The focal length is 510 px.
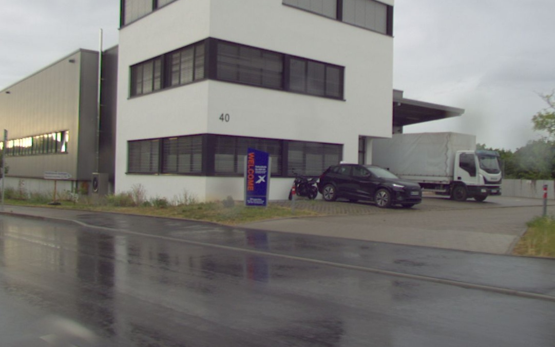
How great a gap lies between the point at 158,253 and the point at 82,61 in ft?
43.7

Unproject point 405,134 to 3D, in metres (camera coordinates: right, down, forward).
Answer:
(7.06, -2.06, 28.06)

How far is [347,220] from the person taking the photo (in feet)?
49.9

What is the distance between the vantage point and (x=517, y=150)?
48173 millimetres

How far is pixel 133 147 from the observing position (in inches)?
1022

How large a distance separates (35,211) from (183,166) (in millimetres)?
6655

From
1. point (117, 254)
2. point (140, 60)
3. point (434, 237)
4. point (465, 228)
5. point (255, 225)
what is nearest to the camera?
point (434, 237)

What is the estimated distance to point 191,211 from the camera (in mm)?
17410

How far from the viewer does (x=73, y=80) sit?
100 ft

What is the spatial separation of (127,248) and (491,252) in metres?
20.4

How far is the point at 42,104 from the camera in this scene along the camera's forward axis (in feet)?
116

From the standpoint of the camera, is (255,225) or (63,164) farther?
(63,164)

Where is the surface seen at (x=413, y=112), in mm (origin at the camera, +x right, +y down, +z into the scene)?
(9558, -4160, 35939)

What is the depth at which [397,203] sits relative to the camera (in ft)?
62.6

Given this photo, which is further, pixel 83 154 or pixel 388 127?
pixel 83 154

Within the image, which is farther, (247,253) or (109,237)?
(247,253)

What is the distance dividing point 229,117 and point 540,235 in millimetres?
13104

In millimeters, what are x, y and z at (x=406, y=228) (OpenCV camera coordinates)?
(3181, 1303, 12607)

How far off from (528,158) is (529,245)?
41.2m

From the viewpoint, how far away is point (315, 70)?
27422 millimetres

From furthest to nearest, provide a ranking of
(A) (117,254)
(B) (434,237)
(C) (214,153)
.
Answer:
(A) (117,254) > (C) (214,153) > (B) (434,237)

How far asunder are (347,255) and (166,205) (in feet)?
33.6

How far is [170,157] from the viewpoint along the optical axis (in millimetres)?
22767
